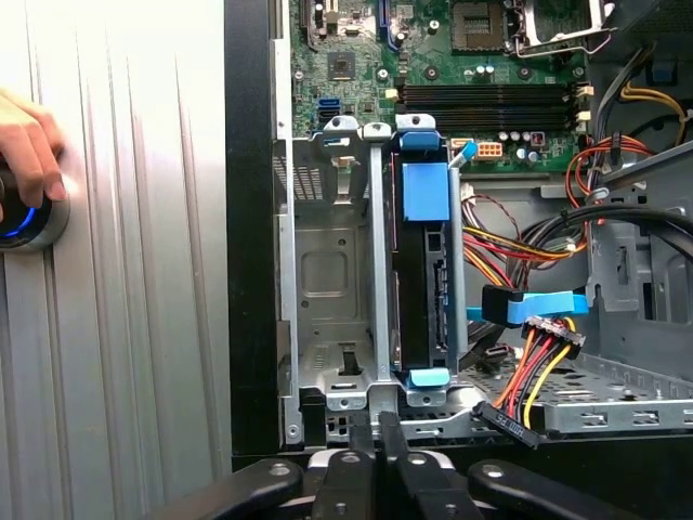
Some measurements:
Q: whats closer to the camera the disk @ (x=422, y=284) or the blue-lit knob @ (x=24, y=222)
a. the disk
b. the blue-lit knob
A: a
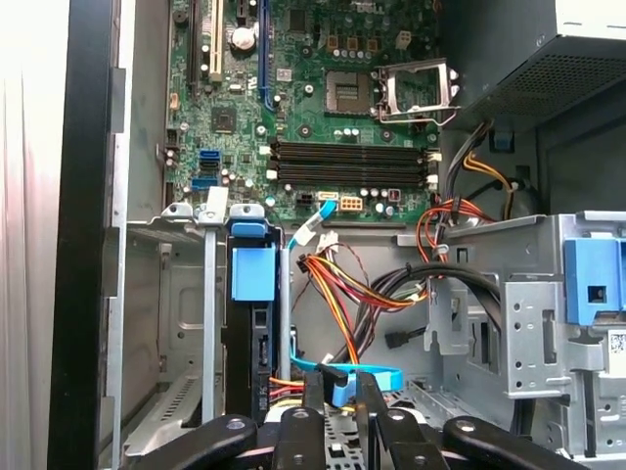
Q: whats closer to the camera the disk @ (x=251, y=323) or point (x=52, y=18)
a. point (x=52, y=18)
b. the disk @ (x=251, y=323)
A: b
